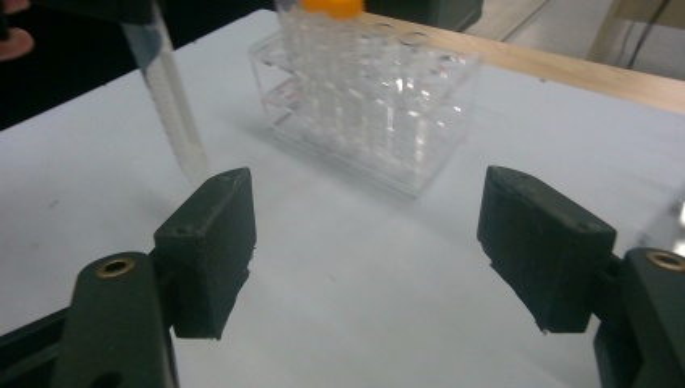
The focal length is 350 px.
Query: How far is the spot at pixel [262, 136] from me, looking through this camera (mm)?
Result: I'd estimate 315 mm.
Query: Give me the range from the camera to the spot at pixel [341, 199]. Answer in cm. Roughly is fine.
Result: Approximately 26 cm.
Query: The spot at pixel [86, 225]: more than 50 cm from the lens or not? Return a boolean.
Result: False
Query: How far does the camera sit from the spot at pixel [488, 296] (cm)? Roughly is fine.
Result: Estimated at 20 cm.
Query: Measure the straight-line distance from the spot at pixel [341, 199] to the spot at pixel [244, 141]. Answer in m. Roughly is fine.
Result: It comes to 0.11 m.
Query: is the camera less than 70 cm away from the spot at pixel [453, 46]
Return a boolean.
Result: True
